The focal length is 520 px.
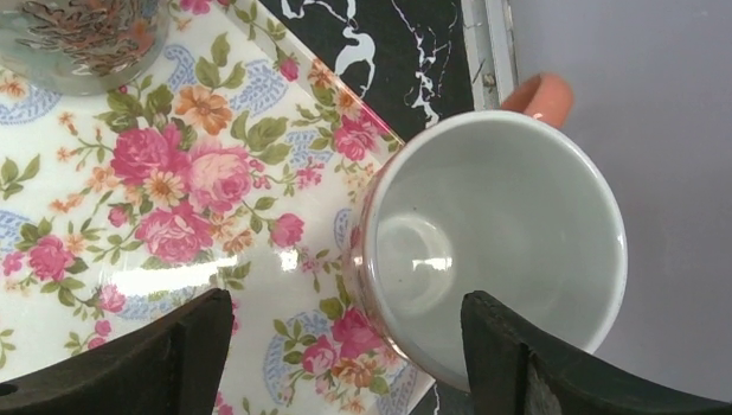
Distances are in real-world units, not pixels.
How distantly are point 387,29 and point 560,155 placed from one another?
0.464 ft

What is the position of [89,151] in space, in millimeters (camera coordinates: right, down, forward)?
(-119, -24, 222)

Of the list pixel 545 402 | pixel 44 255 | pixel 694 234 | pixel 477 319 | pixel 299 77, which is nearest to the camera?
pixel 545 402

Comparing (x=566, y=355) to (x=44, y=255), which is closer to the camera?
(x=566, y=355)

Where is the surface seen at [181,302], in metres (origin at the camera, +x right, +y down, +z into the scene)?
(-0.080, 0.041, 0.221)

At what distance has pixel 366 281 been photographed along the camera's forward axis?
0.442 feet

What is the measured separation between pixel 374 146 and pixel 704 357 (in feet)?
0.530

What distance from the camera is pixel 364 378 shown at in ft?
0.766

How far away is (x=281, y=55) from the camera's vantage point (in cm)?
24.1

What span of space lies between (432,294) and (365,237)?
97 millimetres

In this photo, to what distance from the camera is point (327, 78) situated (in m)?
0.236

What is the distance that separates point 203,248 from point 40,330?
7.3 centimetres

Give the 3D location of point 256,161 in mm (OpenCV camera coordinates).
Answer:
(-50, -21, 236)

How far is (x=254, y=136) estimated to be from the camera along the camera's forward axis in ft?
0.780

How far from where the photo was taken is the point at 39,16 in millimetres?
155

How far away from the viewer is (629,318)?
0.750 feet

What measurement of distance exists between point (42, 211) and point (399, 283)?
154 mm

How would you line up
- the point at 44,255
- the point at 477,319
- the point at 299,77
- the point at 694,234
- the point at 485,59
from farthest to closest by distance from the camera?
the point at 485,59 → the point at 299,77 → the point at 44,255 → the point at 694,234 → the point at 477,319

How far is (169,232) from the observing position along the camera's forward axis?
22.4cm

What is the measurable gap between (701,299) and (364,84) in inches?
6.80

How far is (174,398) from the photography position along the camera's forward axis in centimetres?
10.2

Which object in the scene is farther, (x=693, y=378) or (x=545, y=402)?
(x=693, y=378)

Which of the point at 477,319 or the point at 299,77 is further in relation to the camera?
the point at 299,77
